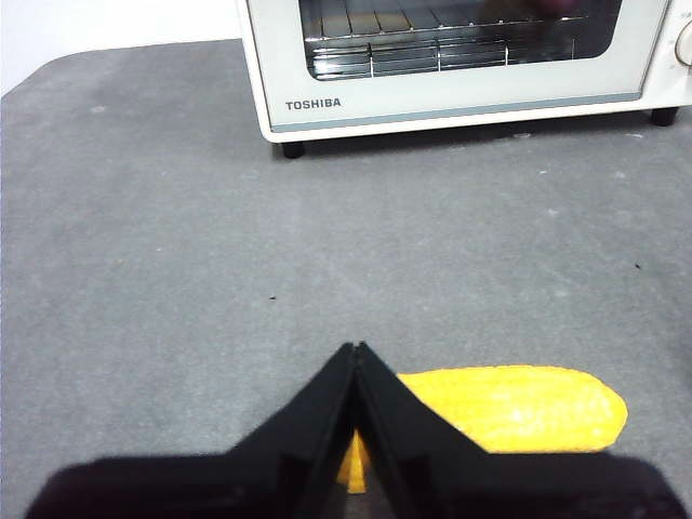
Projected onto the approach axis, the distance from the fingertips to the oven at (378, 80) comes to 0.290m.
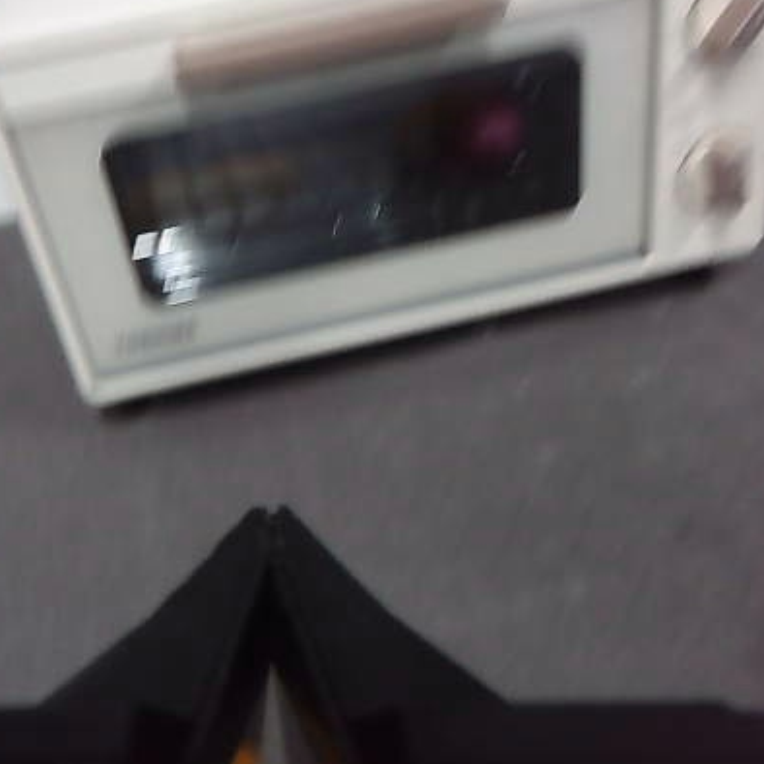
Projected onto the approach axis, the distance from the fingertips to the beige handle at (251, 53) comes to 0.266m.
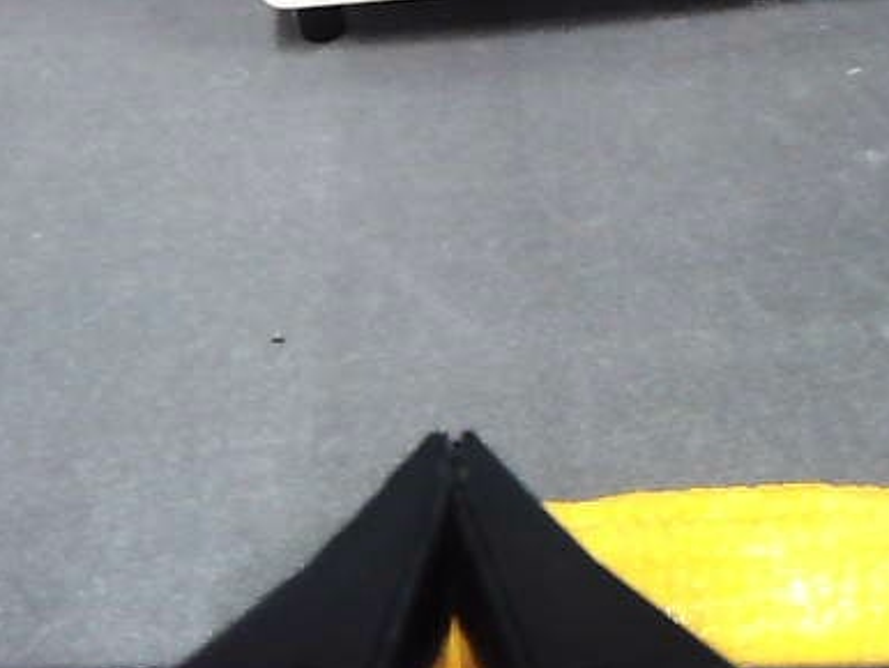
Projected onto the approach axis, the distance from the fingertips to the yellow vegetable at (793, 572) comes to 0.041m.
